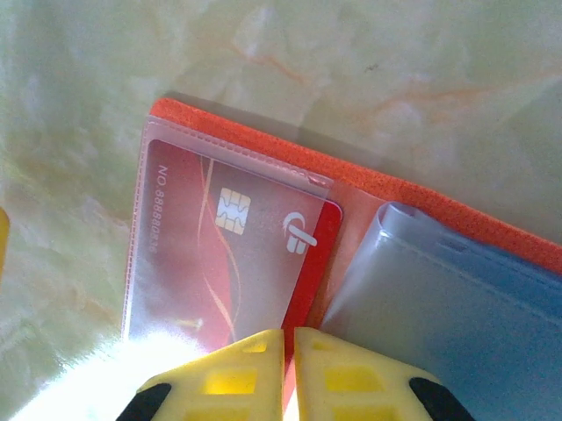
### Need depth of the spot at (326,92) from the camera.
7.8 cm

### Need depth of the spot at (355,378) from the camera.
7.2 cm

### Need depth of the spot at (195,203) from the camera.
10.0 cm

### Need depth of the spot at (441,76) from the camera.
6.7 cm

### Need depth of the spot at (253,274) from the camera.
9.8 cm

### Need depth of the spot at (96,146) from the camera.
11.4 cm

